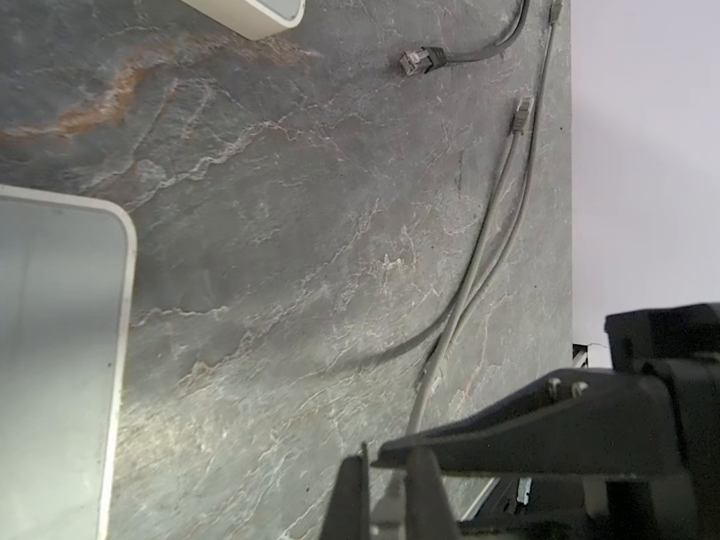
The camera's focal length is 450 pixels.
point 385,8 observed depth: 253 mm
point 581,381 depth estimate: 152 mm
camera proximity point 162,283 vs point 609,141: Point 162,283
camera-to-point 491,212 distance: 381 mm
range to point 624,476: 113 mm
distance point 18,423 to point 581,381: 160 mm
